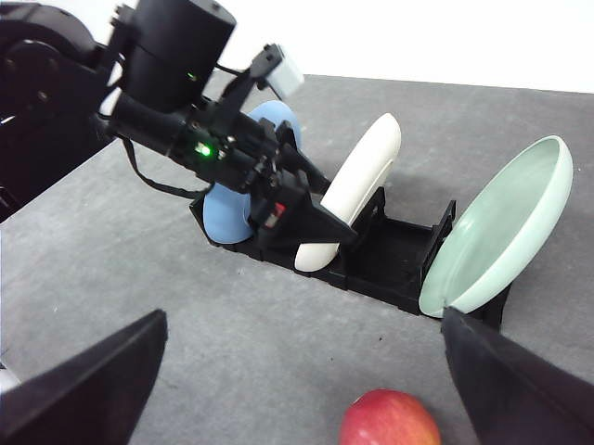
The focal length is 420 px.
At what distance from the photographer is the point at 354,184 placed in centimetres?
38.5

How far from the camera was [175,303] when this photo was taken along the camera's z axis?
55.3 centimetres

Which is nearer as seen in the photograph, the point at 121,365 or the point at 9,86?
the point at 121,365

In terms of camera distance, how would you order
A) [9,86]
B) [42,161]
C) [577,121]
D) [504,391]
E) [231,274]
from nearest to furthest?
[504,391]
[9,86]
[231,274]
[577,121]
[42,161]

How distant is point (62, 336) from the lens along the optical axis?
0.559 meters

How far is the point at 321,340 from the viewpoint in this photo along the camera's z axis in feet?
1.520

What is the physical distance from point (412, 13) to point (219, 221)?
1.688 ft

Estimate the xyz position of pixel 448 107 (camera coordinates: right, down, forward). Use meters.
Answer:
(0.246, -0.196, 0.723)

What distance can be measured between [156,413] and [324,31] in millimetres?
735

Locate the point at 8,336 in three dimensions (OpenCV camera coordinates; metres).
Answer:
(-0.412, 0.160, 0.584)

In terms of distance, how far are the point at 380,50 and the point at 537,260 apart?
512 millimetres

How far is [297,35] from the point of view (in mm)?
888

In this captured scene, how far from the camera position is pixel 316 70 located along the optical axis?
3.031ft

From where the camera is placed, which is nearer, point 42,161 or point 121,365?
point 121,365

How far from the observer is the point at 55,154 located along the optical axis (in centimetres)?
157.8

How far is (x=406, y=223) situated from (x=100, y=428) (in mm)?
480

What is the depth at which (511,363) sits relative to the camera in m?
0.090

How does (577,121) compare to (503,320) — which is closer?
(503,320)

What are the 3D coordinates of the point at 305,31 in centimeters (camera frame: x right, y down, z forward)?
(0.1, -39.3, 86.9)

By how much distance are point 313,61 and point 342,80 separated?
0.263 ft

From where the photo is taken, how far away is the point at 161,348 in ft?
0.383

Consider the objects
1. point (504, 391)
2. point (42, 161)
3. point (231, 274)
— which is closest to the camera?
point (504, 391)

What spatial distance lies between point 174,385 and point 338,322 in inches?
7.63
